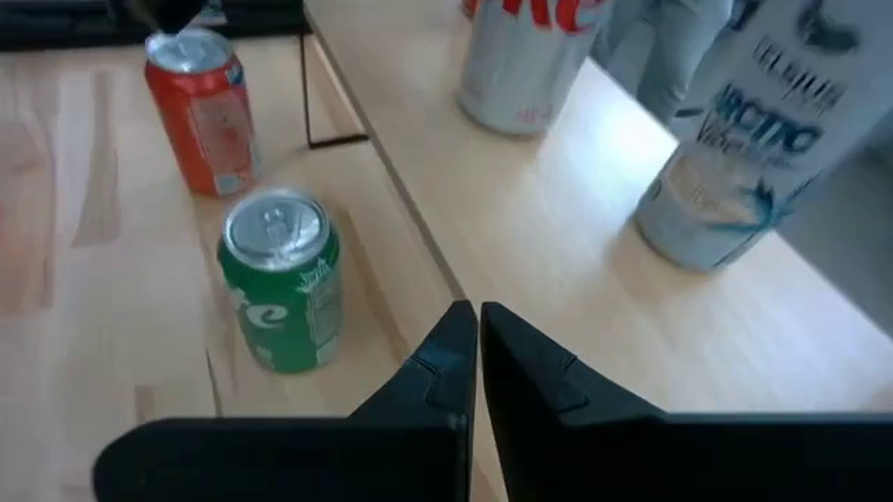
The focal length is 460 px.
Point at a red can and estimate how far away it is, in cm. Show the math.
Location: (193, 67)
Edges: (164, 123), (246, 96)
Size in pixels = √((246 − 164)² + (123 − 96)²) = 86 px
Real size ≈ 6.2 cm
Distance from the camera = focal length × real size / size in pixels = 460 × 6.2 / 86 = 33.2 cm
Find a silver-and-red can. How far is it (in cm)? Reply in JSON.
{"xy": [535, 34], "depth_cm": 23.2}
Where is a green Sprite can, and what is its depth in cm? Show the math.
Location: (281, 246)
Edges: (231, 298), (338, 262)
Size in pixels = √((338 − 231)² + (298 − 262)²) = 113 px
Real size ≈ 5.8 cm
Distance from the camera = focal length × real size / size in pixels = 460 × 5.8 / 113 = 23.6 cm
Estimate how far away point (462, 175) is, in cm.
24.8
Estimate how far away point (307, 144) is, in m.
0.451
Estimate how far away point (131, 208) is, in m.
0.370
